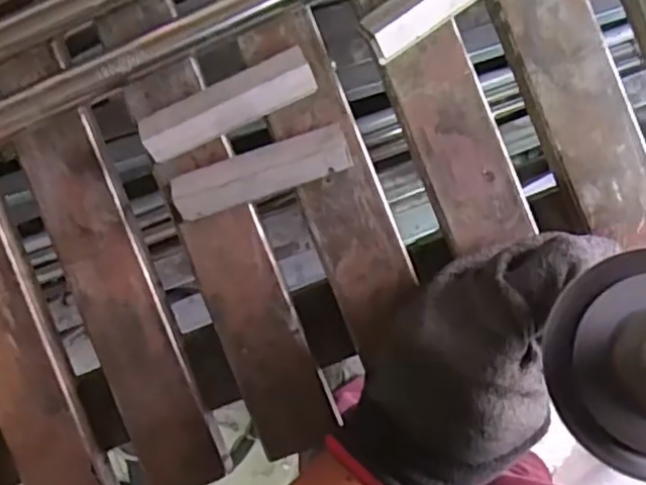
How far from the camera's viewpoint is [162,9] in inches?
15.55

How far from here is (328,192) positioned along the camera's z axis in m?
0.403

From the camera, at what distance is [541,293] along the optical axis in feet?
1.040

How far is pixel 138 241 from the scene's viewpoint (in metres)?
0.411

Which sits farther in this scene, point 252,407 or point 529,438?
point 252,407

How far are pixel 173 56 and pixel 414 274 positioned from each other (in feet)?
0.622

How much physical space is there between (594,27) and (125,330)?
1.081 feet

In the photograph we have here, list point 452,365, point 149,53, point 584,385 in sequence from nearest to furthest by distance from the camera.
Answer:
point 584,385
point 452,365
point 149,53

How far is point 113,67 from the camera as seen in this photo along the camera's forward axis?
376mm

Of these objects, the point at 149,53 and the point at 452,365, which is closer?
the point at 452,365

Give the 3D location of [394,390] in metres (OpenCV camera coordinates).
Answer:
(0.037, 0.078, 0.354)

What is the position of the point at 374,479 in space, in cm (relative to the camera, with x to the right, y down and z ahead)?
(2.7, 12.3, 34.9)

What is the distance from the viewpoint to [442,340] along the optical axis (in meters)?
0.328

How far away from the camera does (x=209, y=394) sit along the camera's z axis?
436 millimetres

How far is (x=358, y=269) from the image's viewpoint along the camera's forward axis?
0.403 meters

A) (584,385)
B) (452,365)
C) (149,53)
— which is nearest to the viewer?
(584,385)

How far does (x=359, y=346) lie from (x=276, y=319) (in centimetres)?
5.3

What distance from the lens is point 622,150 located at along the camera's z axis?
397 millimetres

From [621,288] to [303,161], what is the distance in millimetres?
181

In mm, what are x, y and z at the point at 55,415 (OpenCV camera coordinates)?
(-167, 108, 411)

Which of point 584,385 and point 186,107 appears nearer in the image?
point 584,385

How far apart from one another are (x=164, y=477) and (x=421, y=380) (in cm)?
18.1

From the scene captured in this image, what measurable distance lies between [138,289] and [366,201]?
14.8 centimetres
